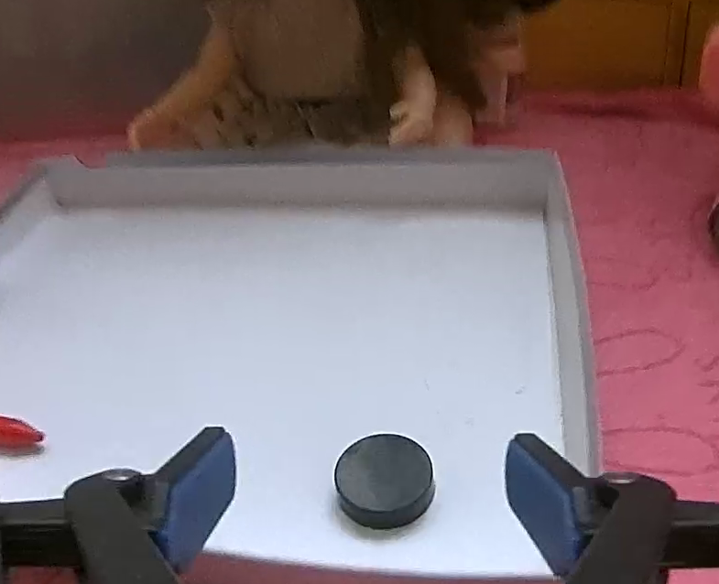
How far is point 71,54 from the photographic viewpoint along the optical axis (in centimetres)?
47.0

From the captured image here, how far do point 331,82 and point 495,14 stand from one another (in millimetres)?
108

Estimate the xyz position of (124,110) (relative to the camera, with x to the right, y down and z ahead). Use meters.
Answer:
(-0.180, -0.137, 0.486)

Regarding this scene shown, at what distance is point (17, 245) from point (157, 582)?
0.347m

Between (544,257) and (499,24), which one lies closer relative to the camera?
(544,257)

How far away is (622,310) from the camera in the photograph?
29.0 cm

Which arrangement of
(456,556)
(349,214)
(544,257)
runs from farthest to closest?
(349,214)
(544,257)
(456,556)

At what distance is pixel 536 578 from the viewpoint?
6.47 inches

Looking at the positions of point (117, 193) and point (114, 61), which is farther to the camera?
point (114, 61)

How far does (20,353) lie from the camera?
29.6 cm

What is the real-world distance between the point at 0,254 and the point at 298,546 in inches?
9.70

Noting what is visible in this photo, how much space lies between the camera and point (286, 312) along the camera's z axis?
305 mm

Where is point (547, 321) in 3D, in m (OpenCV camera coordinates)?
(0.080, 0.013, 0.285)

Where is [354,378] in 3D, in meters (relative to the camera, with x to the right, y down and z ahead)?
(-0.002, 0.035, 0.273)

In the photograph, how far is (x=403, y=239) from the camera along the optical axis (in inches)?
13.33

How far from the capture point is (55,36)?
18.30 inches

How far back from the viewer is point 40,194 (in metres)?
0.382

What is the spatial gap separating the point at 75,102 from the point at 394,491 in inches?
16.28

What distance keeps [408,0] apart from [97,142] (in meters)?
0.254

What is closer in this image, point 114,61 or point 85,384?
point 85,384

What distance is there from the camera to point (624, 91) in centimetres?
43.3

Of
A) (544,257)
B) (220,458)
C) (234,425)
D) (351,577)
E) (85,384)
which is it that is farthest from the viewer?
(544,257)

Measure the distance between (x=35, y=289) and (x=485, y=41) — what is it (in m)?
0.291
